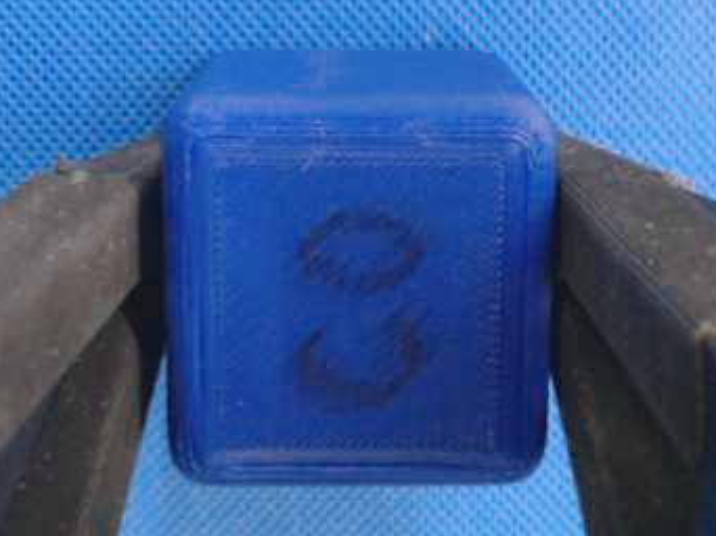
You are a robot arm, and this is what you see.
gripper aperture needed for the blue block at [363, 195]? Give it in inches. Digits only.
1.5
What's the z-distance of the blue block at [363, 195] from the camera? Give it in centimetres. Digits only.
13.3
